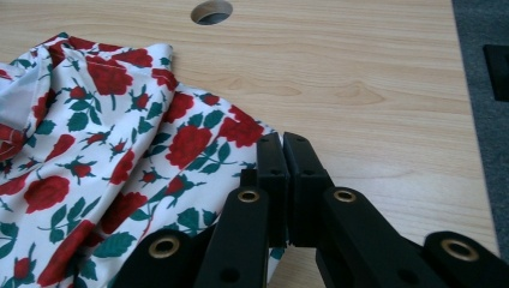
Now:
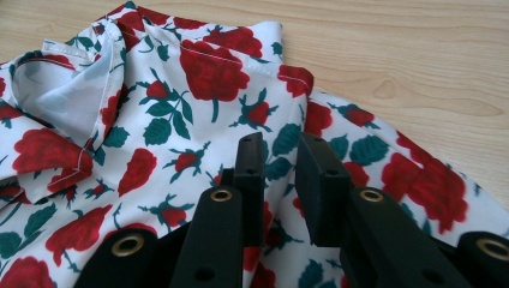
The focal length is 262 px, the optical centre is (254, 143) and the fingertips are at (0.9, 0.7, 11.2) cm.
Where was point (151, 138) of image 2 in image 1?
[73, 126]
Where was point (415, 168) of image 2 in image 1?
[234, 123]
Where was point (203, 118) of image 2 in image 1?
[107, 108]
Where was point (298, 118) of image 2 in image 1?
[160, 99]
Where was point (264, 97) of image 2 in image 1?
[145, 90]
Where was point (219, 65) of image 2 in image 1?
[110, 71]
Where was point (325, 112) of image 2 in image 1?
[190, 98]
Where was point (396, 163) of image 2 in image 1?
[225, 123]
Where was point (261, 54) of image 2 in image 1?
[151, 65]
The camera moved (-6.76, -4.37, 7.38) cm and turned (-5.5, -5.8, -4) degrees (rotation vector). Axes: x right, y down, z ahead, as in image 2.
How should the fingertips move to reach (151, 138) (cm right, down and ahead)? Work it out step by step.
Same point in image 1: (73, 126)
Lens distortion: small
With the camera's turn undone = (73, 126) rotated by (5.5, 5.8, 4) degrees = (110, 91)
Parallax in y = 91 - 138 = -47 px
Pixels from centre = 91 - 143 = -52 px
Depth = (focal length · move down - pixels from centre · move ahead) / parallax = (262 · (-4.37) - (-52) · 7.38) / (-47) = (-1144.94 - (-383.76)) / (-47) = -761.18 / (-47) = 16.2 cm
Right of the camera = (x - centre x) · depth / focal length = (151 - 254) · 16.2 / 262 = -6.4 cm
Down from the camera = (y - centre y) · depth / focal length = (138 - 143) · 16.2 / 262 = -0.3 cm
From the fingertips = (right, down, depth) - fingertips = (-6.4, -0.3, 16.2) - (0.9, 0.7, 11.2) = (-7.3, -1.0, 5.0) cm
Would closing now pinch that exact spot? no
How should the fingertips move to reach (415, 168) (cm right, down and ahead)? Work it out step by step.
Same point in image 1: (234, 123)
Lens distortion: small
With the camera's turn undone = (234, 123) rotated by (5.5, 5.8, 4) degrees = (263, 97)
Parallax in x = 263 - 415 = -152 px
Pixels from centre = 263 - 254 = 9 px
Depth = (focal length · move right - pixels from centre · move ahead) / parallax = (262 · (-6.76) - 9 · 7.38) / (-152) = (-1771.12 - 66.42) / (-152) = -1837.54 / (-152) = 12.1 cm
Right of the camera ≈ 7.6 cm
Down from the camera ≈ 1.2 cm
From the fingertips = (right, down, depth) - fingertips = (7.6, 1.2, 12.1) - (0.9, 0.7, 11.2) = (6.7, 0.5, 0.9) cm
Would closing now pinch that exact spot? no
